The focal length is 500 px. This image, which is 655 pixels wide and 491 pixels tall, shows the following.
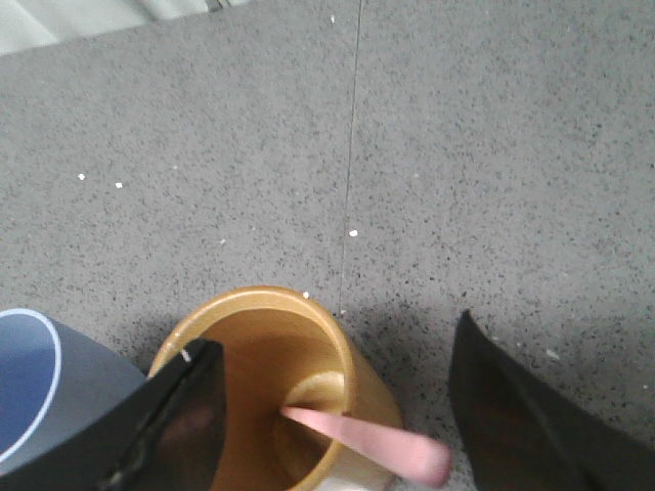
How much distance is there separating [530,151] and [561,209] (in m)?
0.048

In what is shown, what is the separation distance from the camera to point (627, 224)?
0.995 ft

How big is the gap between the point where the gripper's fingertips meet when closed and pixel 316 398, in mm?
187

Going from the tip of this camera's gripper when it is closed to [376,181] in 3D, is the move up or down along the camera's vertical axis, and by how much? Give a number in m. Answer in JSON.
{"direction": "up", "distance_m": 0.070}

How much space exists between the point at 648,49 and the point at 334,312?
28.7 cm

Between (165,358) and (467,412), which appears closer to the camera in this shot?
(467,412)

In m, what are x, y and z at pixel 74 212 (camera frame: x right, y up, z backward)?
(-0.218, 0.019, -0.443)

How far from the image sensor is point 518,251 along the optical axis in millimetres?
315

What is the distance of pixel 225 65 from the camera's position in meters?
0.478

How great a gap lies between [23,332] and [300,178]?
0.208 meters

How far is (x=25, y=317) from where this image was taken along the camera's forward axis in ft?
0.866

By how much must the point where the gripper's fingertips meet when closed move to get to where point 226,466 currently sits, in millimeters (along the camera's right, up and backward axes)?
(-46, -70, -105)

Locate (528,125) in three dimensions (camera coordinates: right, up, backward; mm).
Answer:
(143, 76, -355)

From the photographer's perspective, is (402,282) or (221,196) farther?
(221,196)

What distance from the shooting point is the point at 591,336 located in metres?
0.281

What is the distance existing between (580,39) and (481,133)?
10.7cm

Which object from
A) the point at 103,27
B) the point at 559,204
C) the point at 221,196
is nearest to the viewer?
the point at 559,204

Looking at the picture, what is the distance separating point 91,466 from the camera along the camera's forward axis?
0.067 metres

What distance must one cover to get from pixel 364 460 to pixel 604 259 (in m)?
0.193

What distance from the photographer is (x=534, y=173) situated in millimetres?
336

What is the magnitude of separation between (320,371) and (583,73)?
279 millimetres

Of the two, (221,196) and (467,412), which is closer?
(467,412)

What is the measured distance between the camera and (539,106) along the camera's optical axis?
14.15 inches

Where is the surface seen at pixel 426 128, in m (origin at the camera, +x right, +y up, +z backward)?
(0.076, 0.079, -0.378)

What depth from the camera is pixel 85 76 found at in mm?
534

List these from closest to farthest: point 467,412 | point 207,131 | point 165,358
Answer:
point 467,412
point 165,358
point 207,131

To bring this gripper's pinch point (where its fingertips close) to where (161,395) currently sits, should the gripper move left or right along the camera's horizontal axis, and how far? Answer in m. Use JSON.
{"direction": "left", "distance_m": 0.031}
